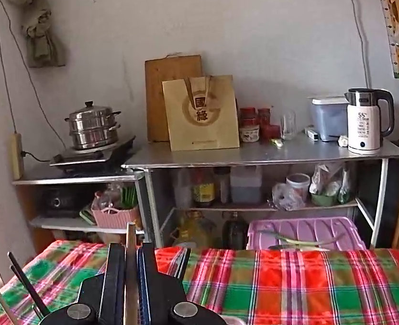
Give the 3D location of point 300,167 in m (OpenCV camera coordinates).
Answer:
(0.542, 0.021, 1.501)

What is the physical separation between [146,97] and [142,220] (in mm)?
664

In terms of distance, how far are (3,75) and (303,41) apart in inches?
61.09

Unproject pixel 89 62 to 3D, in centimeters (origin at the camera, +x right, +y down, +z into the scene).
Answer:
(-61.1, -59.1, 155.6)

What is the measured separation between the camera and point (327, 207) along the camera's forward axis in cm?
138.0

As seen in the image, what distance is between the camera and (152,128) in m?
1.555

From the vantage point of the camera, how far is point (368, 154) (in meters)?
0.998

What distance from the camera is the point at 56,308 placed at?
42.2cm

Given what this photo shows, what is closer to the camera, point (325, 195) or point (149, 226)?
point (149, 226)

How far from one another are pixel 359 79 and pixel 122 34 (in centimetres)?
130.0

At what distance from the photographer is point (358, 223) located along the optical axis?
131.2 centimetres

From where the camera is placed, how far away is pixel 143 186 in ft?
3.998

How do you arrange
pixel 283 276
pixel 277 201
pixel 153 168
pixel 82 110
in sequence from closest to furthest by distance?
pixel 283 276, pixel 153 168, pixel 82 110, pixel 277 201

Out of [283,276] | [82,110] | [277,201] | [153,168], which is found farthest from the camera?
[277,201]

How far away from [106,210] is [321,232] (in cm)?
100.3

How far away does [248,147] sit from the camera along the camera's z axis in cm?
128.3

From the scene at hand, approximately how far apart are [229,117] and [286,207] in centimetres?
52.2

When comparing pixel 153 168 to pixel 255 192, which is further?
pixel 255 192

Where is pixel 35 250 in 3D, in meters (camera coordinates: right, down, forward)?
(-0.912, 0.502, 1.423)

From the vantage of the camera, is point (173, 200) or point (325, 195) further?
point (173, 200)

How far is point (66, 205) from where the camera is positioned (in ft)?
4.634

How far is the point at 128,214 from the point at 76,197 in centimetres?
37.8

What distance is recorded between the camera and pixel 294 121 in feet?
4.634
